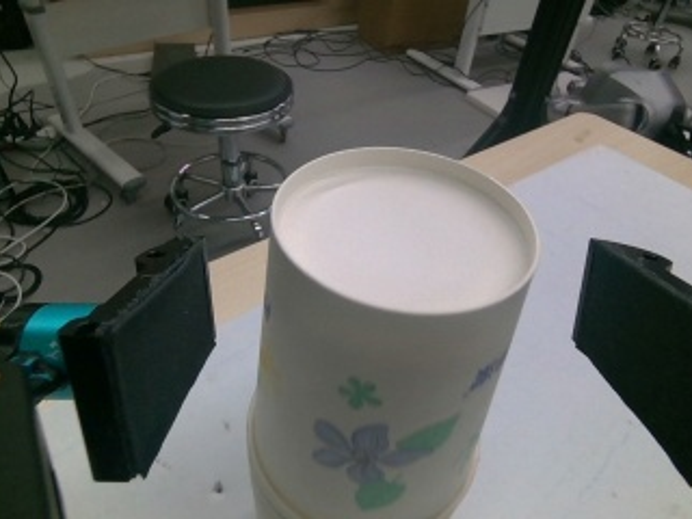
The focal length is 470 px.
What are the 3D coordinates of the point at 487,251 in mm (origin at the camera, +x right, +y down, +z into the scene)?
(31, -2, 104)

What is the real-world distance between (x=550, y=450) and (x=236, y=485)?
17.0cm

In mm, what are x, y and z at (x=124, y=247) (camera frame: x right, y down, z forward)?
(-591, -32, 1258)

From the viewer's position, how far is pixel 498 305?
0.293 feet

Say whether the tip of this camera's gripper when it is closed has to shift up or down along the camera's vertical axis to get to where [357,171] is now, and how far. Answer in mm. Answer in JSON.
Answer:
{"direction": "up", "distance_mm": 30}

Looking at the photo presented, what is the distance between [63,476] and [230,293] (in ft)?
0.46

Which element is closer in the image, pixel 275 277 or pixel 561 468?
pixel 275 277

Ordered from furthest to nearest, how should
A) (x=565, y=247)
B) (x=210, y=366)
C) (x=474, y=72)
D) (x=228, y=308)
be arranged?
1. (x=474, y=72)
2. (x=565, y=247)
3. (x=228, y=308)
4. (x=210, y=366)

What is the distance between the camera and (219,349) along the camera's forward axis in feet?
0.95

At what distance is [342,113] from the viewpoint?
1893 millimetres

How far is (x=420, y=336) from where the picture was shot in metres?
0.09

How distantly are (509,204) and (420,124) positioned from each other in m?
1.88

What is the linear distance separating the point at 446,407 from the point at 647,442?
0.779 feet

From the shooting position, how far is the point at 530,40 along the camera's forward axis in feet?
3.99

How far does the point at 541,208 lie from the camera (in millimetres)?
425

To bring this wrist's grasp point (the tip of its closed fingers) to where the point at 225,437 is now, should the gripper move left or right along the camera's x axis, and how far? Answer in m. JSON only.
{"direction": "left", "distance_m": 0.075}

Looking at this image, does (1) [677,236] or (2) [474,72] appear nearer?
(1) [677,236]

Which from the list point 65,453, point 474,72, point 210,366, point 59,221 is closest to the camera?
point 65,453

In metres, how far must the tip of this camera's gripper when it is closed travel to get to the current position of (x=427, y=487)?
0.05

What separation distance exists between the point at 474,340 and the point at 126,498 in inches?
8.35

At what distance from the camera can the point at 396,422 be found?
0.10m

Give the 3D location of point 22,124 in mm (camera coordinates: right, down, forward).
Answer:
(-1065, -446, 1549)

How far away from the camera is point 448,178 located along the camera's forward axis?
123mm

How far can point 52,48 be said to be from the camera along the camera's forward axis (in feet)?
4.36

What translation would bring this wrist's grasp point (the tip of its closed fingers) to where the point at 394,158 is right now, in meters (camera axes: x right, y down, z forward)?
(0.002, -0.034, 0.011)

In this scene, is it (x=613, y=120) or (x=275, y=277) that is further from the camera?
(x=613, y=120)

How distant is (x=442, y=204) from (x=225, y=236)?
1.22 meters
